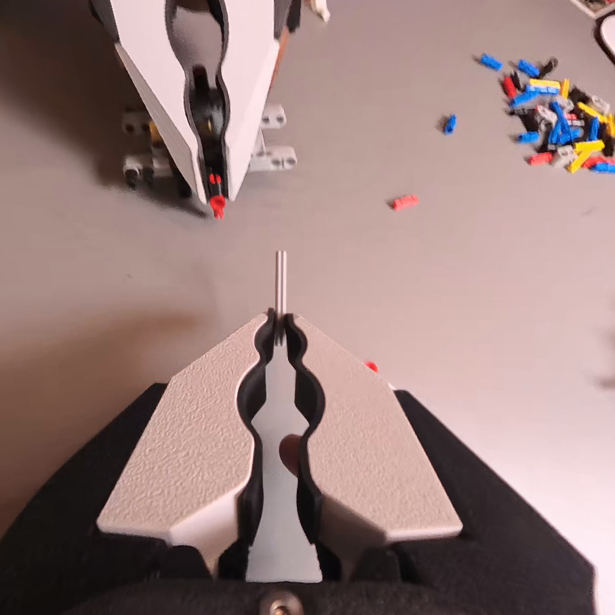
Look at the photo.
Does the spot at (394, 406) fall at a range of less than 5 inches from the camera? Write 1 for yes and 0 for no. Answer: 1
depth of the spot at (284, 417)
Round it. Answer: About 7 inches.
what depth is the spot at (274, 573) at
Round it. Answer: About 5 inches.
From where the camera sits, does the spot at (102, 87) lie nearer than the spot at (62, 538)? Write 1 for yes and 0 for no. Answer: 0
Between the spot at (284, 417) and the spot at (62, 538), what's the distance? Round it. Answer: About 5 inches.
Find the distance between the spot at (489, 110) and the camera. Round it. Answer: About 11 inches.
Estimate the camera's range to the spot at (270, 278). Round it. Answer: About 8 inches.
